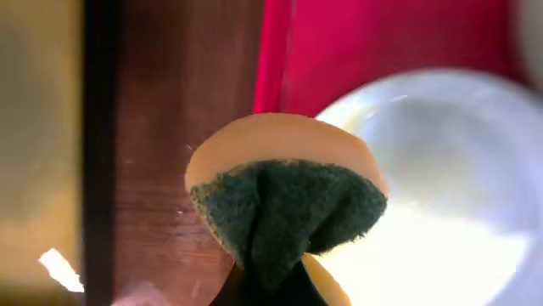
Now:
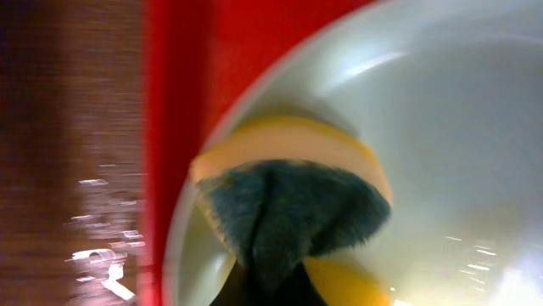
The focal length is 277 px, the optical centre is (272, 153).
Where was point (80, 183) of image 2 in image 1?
[186, 148]
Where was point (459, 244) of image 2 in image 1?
[418, 189]
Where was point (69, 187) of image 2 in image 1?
[178, 150]
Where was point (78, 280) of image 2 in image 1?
[177, 212]
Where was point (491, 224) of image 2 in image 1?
[437, 177]
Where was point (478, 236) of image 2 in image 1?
[429, 184]
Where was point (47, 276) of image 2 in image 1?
[156, 210]
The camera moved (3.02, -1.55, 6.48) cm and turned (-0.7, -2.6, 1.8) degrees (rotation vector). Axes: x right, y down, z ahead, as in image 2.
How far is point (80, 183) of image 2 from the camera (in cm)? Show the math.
In image 1: (186, 148)
Lens distortion: small
With the camera's turn undone = (186, 148) rotated by (0.7, 2.6, -1.8) degrees = (199, 147)
Parallax in x = 199 - 80 = 119 px
Pixels from centre = 199 - 272 = -73 px
Depth = (focal length × move right - pixels from centre × move ahead) / parallax = (277 × 3.02 - (-73) × 6.48) / 119 = (836.54 - (-473.04)) / 119 = 1309.58 / 119 = 11.0 cm
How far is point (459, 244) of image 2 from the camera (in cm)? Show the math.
In image 1: (418, 189)
Lens distortion: small
With the camera's turn undone = (418, 189) rotated by (0.7, 2.6, -1.8) degrees = (435, 182)
Parallax in y = 182 - 244 = -62 px
Pixels from centre = 182 - 153 = 29 px
Depth = (focal length × move down - pixels from centre × move ahead) / parallax = (277 × (-1.55) - 29 × 6.48) / (-62) = (-429.35 - 187.92) / (-62) = -617.27 / (-62) = 10.0 cm
